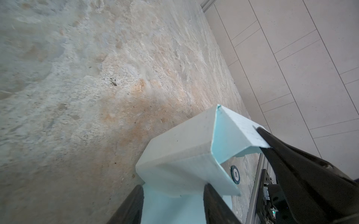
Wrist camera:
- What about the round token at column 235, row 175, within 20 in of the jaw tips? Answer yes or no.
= yes
